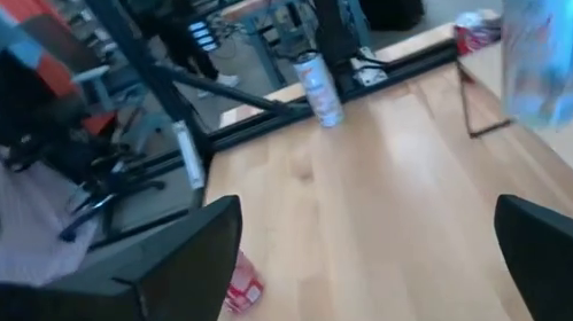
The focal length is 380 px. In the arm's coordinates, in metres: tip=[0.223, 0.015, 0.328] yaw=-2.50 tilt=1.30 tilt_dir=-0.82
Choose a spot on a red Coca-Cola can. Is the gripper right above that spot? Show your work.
Red Coca-Cola can: pixel (245, 292)
Where the gripper would land: below the image
Error right in the image ≈ -0.249 m
Error up in the image ≈ 0.210 m
Image right, in the arm's axes = (cos(yaw), sin(yaw)) = (cos(-2.50), sin(-2.50)) = (-0.801, -0.598)
Image up, in the arm's axes = (-sin(yaw), cos(yaw)) = (0.598, -0.801)
Move = error right * image right + error up * image up = -0.249 * (-0.801, -0.598) + 0.210 * (0.598, -0.801) = (0.325, -0.019) m
Target = tip + move = (0.223, 0.015) + (0.325, -0.019) = (0.548, -0.004) m
Length of the move = sqrt(0.325^2 + (-0.019)^2) = 0.326 m
Lined up (within 0.02 m)? 0.326 >= 0.02, so no
